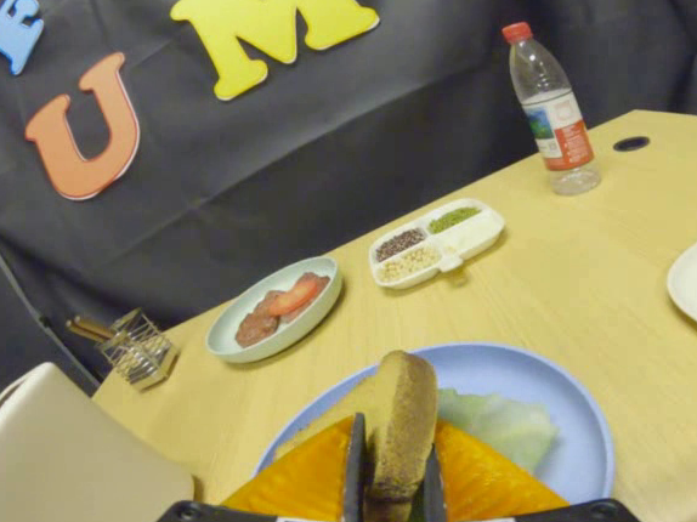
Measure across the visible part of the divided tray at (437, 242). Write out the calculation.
Physical span ≈ 17.0 cm
Opposite edges: (373, 275), (498, 213)
Apparent span = sqrt((498 - 373)^2 + (275 - 213)^2) = 140 px
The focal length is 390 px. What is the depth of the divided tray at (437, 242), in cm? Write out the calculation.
Distance from the camera = focal length * physical span / apparent span = 390 * 17.0 / 140 = 47.4 cm
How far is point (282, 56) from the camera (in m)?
0.642
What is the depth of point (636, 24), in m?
0.660
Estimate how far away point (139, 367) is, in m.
0.426
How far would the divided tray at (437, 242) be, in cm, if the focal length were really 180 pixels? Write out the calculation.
Distance from the camera = focal length * physical span / apparent span = 180 * 17.0 / 140 = 21.9 cm
